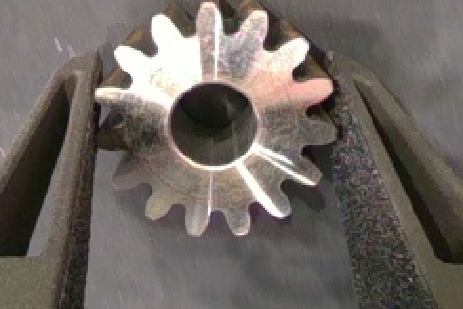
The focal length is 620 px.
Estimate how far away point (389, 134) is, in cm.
10.1
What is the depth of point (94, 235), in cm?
14.2
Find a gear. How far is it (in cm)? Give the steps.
Position in the image: (220, 128)
Opposite edges: (198, 16), (245, 233)
Size in pixels = √((245 − 198)² + (233 − 16)²) = 222 px
Actual size ≈ 4.2 cm
Distance = focal length × actual size ÷ size in pixels = 620 × 4.2 ÷ 222 = 11.7 cm
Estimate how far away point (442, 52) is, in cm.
12.5
